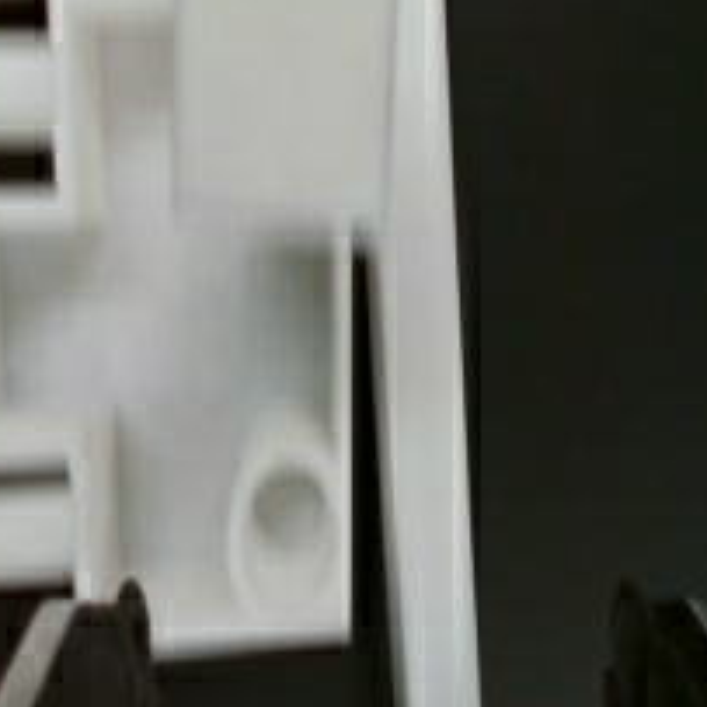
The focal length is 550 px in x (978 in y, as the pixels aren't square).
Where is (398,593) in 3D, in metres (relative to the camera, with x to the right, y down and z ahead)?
(0.013, 0.038, 0.155)

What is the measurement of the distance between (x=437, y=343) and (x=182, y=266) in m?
0.074

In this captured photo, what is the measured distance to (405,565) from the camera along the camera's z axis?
147mm

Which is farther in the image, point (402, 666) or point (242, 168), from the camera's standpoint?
point (402, 666)

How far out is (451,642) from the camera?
0.150 meters

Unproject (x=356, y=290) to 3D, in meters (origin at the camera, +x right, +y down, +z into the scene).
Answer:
(0.001, -0.011, 0.165)

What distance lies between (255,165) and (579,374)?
129 mm

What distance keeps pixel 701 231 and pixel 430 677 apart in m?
0.118

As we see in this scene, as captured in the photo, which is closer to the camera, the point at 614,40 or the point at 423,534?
the point at 423,534

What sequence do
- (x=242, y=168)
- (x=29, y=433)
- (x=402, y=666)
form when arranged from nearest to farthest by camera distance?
(x=242, y=168) < (x=29, y=433) < (x=402, y=666)

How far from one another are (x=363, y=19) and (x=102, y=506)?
112 millimetres

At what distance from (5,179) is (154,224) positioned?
40mm

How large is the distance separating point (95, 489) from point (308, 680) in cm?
7.4

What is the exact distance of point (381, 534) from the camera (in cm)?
17.6

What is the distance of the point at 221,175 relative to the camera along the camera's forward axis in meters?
0.086

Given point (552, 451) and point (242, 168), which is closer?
point (242, 168)

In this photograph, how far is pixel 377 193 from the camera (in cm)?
8.8

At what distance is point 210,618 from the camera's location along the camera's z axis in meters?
0.152

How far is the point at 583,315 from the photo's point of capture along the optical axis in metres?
0.176

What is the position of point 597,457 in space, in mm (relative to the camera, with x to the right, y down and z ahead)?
(80, 19, 182)

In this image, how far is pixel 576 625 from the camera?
0.616ft

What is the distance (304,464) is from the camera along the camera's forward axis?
6.03 inches

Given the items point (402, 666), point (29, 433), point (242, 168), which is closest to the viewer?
point (242, 168)
